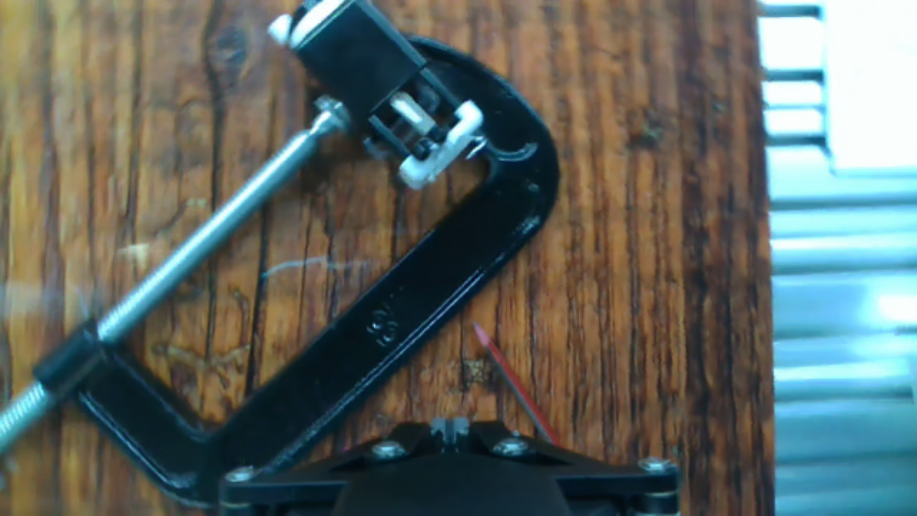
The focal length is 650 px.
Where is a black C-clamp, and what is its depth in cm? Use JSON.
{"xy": [434, 109], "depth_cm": 30.8}
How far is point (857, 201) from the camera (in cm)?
41.3
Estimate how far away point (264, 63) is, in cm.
37.1
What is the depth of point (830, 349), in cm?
41.2
